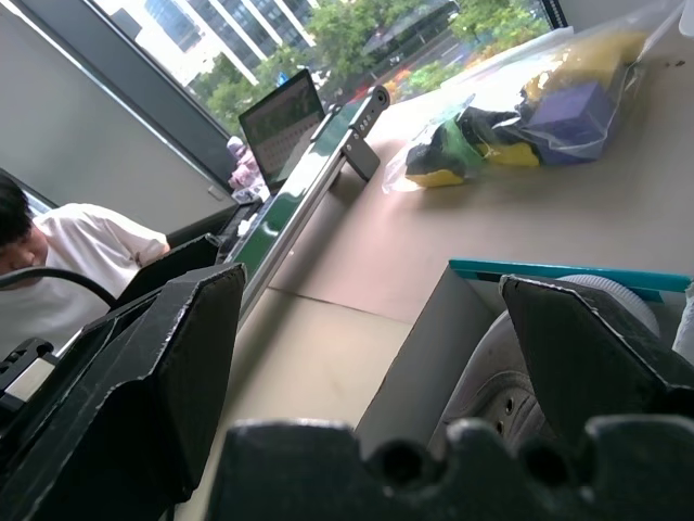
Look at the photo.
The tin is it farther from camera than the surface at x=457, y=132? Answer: The camera can't see the tin from here.
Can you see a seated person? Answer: yep
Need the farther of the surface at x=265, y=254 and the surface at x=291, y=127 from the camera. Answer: the surface at x=291, y=127
